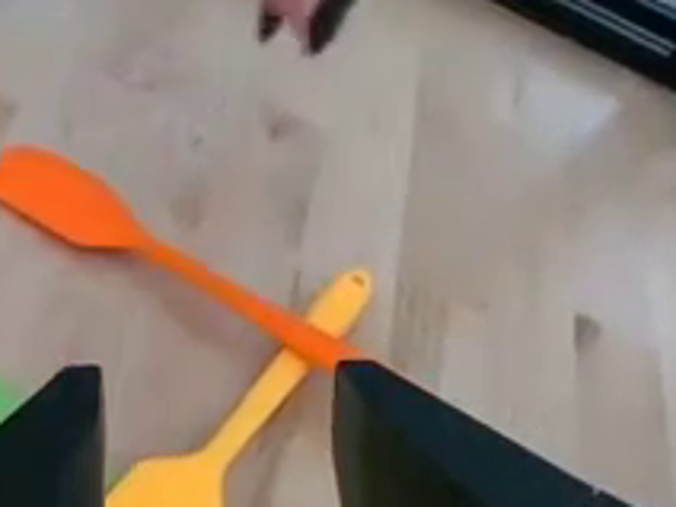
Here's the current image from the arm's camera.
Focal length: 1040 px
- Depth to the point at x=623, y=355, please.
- Approx. 20.5 in.
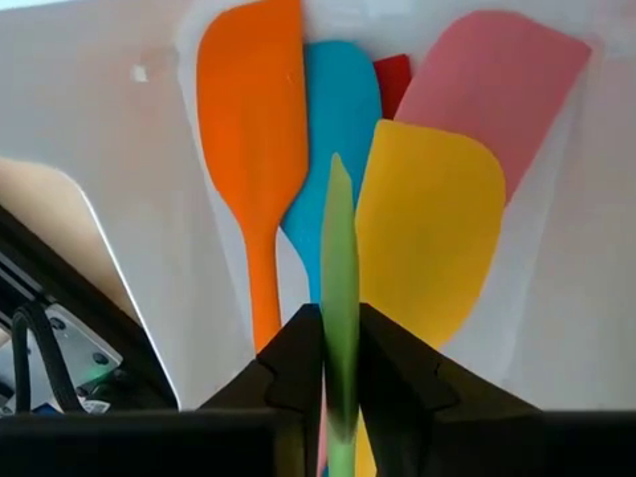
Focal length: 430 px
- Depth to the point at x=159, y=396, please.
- Approx. 9.0 in.
